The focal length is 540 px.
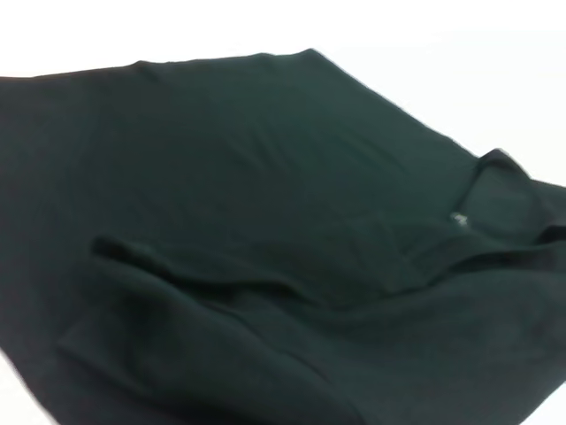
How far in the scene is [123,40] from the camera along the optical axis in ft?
1.766

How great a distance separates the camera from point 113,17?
575 millimetres

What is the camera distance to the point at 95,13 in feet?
1.864

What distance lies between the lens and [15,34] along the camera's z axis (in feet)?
1.580

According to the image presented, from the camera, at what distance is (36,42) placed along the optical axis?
48.3cm

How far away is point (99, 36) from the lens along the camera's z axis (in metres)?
0.530
